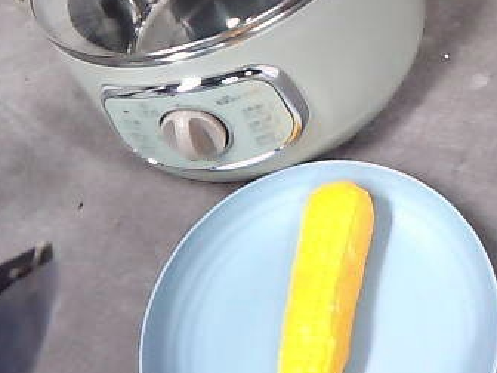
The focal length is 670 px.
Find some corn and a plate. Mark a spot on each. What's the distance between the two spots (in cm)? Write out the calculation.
Corn: at (329, 289), depth ≈ 35.2 cm
Plate: at (422, 326), depth ≈ 35.6 cm
Gap across the image ≈ 5.4 cm
Depth gap = 35.6 - 35.2 = 0.4 cm
Straight-line distance = sqrt(gap across the image^2 + depth gap^2) = sqrt(5.4^2 + 0.4^2) = 5.4 cm
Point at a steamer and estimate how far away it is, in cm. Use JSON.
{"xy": [348, 46], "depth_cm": 38.1}
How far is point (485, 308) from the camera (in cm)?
34.1
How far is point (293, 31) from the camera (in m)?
0.36
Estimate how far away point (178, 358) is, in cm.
38.5
